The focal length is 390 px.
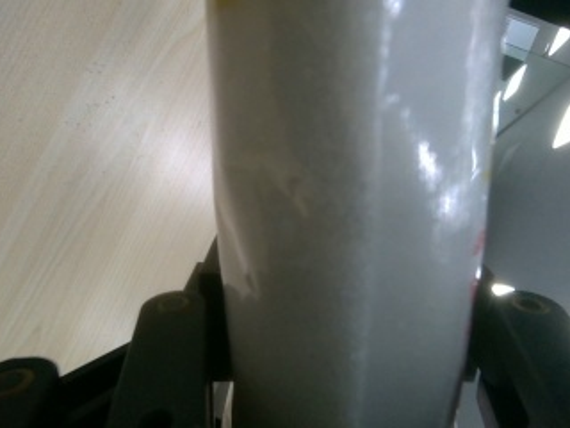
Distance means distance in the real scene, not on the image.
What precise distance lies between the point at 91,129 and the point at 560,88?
9.623 feet

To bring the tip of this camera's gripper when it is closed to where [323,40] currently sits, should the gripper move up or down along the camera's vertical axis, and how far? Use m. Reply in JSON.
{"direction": "up", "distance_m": 0.030}

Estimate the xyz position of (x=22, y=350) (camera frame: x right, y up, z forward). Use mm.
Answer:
(-164, -85, 243)

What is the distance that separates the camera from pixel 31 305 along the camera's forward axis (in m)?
0.233

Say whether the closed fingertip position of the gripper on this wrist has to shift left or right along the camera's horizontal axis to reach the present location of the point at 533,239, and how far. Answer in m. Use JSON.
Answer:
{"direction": "right", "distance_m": 1.443}

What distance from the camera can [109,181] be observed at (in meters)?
0.252

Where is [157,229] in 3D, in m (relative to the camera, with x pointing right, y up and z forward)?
(-0.113, -0.013, 0.346)

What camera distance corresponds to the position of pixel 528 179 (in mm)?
2407

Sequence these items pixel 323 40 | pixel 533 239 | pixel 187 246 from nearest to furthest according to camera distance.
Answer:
pixel 323 40 → pixel 187 246 → pixel 533 239

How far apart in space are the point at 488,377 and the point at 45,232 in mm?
227

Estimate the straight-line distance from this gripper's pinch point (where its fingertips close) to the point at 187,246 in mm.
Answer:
344

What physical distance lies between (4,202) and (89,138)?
5.6 centimetres

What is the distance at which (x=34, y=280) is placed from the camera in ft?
0.743

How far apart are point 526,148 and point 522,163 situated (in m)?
0.098

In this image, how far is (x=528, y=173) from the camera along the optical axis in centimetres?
242.2

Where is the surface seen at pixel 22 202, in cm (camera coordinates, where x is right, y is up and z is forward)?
(-13.1, 0.6, 19.4)

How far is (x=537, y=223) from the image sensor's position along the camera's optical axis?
2.233 m

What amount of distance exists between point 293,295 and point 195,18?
256 millimetres

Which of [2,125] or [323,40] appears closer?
[323,40]

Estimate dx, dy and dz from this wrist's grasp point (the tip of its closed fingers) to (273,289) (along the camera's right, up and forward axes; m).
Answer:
(-0.013, -0.006, -0.048)

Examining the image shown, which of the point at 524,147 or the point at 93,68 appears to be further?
the point at 524,147

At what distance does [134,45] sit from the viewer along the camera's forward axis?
22.0 centimetres

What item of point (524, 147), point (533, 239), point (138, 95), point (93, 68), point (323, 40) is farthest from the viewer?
point (524, 147)

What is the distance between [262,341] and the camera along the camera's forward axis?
67 mm

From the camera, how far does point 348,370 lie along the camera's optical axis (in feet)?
0.213

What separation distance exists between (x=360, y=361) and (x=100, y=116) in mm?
210

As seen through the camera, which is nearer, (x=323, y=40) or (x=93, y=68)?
(x=323, y=40)
